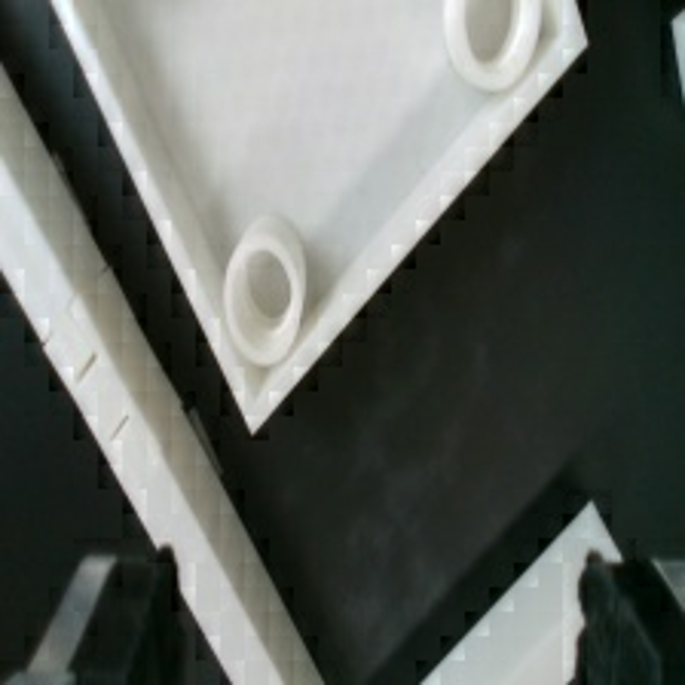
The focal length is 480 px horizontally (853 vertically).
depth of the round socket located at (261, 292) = 227 millimeters
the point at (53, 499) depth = 251 millimeters
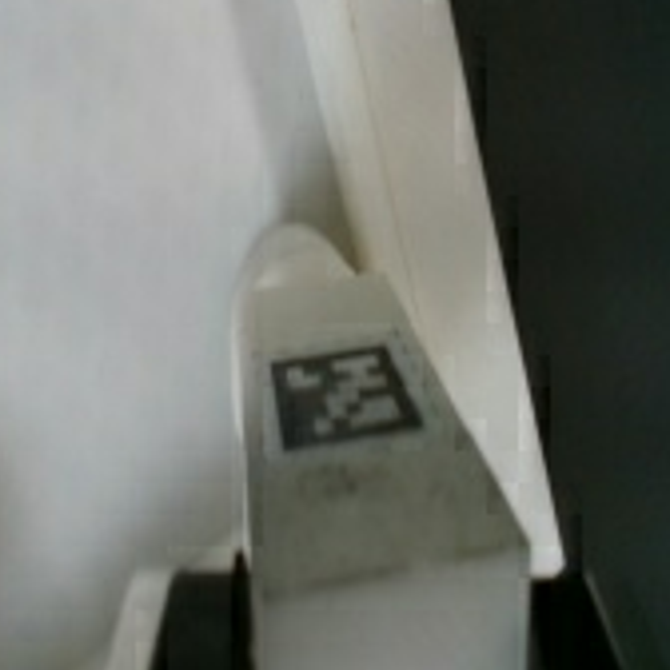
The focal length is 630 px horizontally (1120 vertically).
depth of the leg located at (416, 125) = 135 millimeters
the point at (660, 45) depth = 173 millimeters
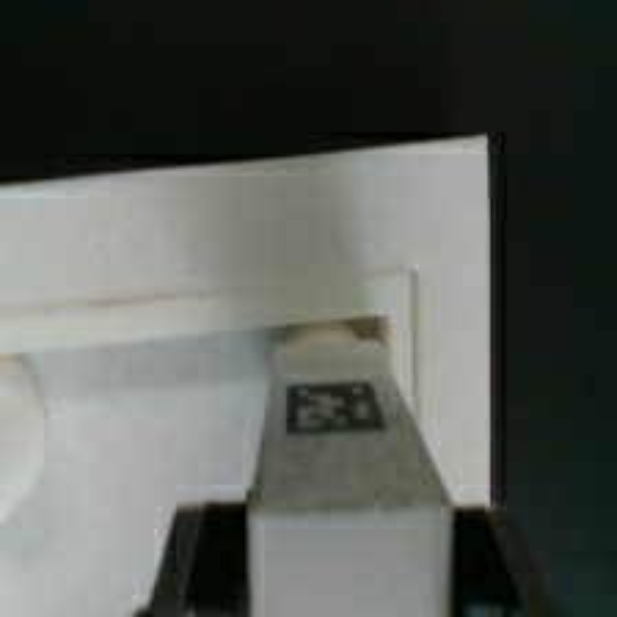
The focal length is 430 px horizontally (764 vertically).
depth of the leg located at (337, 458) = 72 millimeters
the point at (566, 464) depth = 158 millimeters
